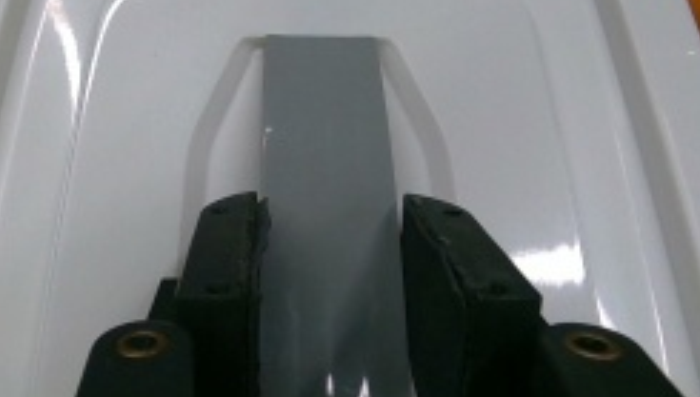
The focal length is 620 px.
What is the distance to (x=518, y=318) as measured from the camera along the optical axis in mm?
77

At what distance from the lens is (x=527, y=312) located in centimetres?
7.7

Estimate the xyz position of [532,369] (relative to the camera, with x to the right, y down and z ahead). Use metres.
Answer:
(0.021, 0.020, 0.076)

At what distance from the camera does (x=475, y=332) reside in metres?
0.077

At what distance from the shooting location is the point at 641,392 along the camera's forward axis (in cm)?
6.6

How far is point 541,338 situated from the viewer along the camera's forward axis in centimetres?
7.6

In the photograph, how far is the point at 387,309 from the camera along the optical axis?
0.105m

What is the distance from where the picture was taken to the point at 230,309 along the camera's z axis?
76mm

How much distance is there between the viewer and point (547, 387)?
0.071 meters

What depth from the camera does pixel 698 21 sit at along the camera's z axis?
0.359m
